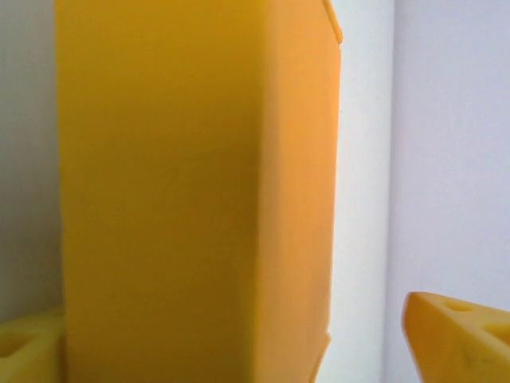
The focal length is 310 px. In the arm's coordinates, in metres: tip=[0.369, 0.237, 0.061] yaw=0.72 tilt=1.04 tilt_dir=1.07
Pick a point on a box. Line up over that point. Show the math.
Box: at (191, 183)
Going straight down, the gripper lands at: (160, 277)
Gap right in the image ≈ -0.030 m, after correcting for the viewing angle (in raw pixels, the point is right of the landing spot)
Gap up in the image ≈ 0.042 m
Image right, in the arm's axes = (cos(yaw), sin(yaw)) = (cos(0.72), sin(0.72)) = (0.752, 0.659)
Image up, in the arm's axes = (-sin(yaw), cos(yaw)) = (-0.659, 0.752)
Move = gap right * image right + gap up * image up = -0.030 * (0.752, 0.659) + 0.042 * (-0.659, 0.752) = (-0.050, 0.012) m
Target = tip + move = (0.369, 0.237) + (-0.050, 0.012) = (0.319, 0.249) m
Distance to move = sqrt((-0.050)^2 + 0.012^2) = 0.051 m
Lined up before moving (within 0.02 m)? 0.051 >= 0.02, so no
